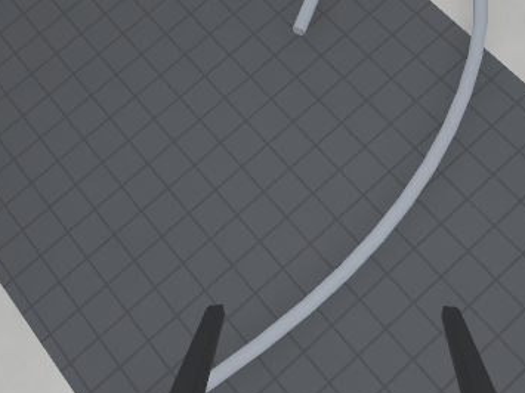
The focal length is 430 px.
How far back from the lens is the spot at pixel <502, 271>, in centimeters?
Answer:
16.8 centimetres
Left or right of the gripper: the spot at pixel <502, 271>?
Answer:
right
